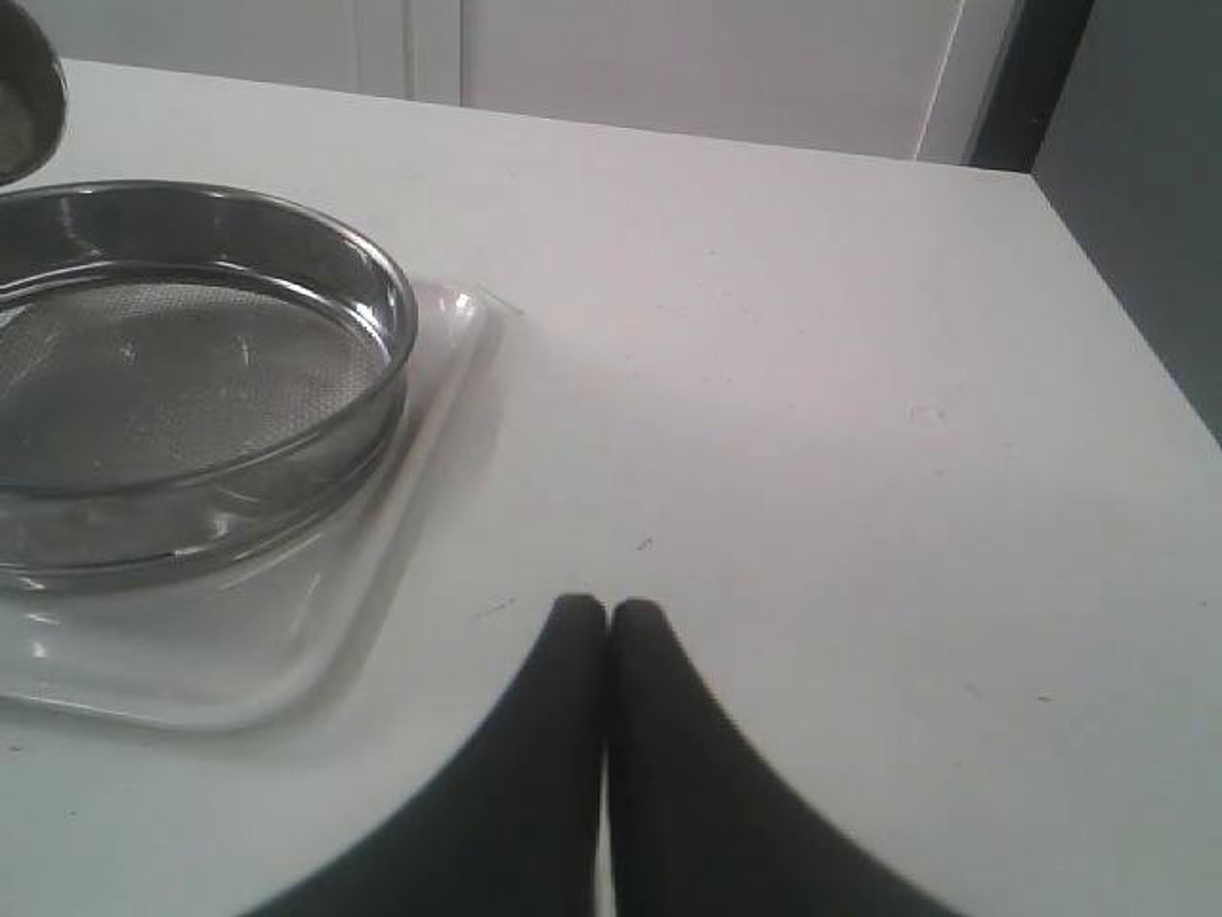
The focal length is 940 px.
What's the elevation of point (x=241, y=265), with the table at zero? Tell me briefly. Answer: It's 3 cm up.
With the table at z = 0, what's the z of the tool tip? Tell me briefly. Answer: The drop is 15 cm.
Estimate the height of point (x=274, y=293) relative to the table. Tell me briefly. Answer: Its height is 2 cm.
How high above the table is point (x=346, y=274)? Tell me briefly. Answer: Its height is 4 cm.
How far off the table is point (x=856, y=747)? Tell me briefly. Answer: It's 0 cm up.
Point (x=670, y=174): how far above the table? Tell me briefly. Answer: It's 0 cm up.
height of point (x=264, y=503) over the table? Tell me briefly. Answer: Its height is 3 cm.
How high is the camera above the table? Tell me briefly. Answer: It's 25 cm up.
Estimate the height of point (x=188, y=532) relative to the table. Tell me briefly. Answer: Its height is 3 cm.
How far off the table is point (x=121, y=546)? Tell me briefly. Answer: Its height is 3 cm.
